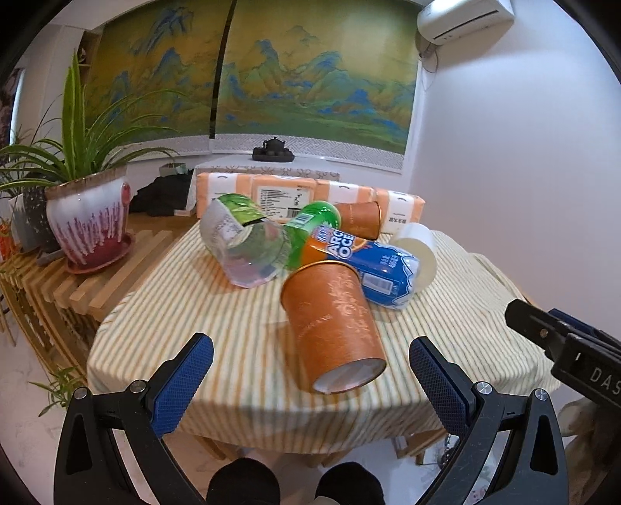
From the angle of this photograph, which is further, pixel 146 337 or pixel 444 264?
pixel 444 264

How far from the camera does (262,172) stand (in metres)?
1.03

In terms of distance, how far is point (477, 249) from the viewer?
3.310ft

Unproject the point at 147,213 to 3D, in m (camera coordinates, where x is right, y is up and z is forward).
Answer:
(-1.054, 0.323, 1.244)

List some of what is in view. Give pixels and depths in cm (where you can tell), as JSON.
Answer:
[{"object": "striped tablecloth", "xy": [233, 310], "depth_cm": 22.4}, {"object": "orange paper cup", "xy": [334, 326], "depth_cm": 14.8}, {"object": "potted plant", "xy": [90, 225]}]

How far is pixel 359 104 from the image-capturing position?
1438 millimetres

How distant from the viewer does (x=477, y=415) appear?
0.162 feet

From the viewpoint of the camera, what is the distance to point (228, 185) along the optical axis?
396 mm

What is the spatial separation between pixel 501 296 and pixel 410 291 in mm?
236

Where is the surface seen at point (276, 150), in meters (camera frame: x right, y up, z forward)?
(-0.194, 0.634, 1.214)

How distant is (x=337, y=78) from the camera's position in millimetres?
1330

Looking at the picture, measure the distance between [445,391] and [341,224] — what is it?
1.114ft

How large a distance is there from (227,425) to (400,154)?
1938mm

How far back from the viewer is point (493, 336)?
0.731ft

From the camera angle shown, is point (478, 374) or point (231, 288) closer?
point (478, 374)

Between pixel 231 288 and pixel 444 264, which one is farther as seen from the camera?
pixel 444 264

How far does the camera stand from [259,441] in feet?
0.53

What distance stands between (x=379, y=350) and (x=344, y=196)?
33.5cm
